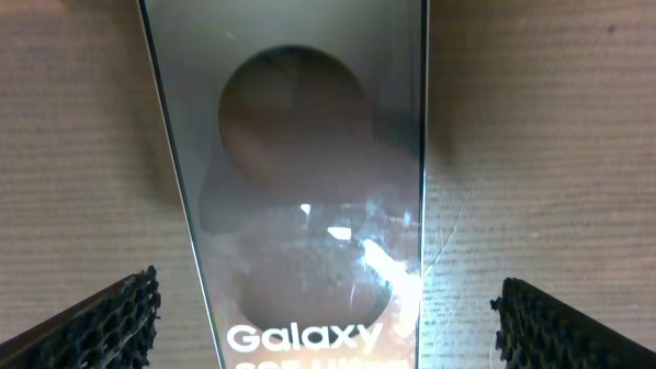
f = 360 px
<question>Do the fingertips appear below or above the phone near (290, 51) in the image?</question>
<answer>below</answer>
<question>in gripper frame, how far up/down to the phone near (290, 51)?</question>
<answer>up by 5.9 cm</answer>
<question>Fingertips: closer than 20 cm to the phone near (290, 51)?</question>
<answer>yes</answer>
